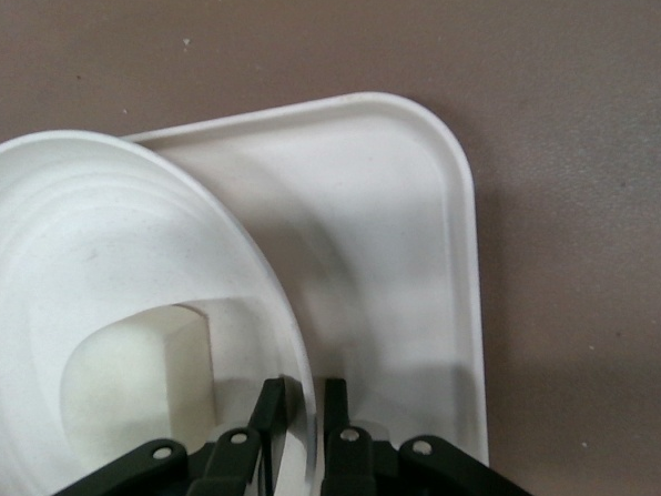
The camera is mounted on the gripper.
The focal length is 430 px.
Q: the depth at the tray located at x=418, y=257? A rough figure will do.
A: 0.14 m
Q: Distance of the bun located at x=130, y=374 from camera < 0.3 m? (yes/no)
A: Yes
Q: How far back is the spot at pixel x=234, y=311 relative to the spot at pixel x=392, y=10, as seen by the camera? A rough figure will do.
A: 0.02 m
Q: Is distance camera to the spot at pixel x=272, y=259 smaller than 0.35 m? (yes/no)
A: Yes
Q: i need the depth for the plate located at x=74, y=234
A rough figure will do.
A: 0.18 m
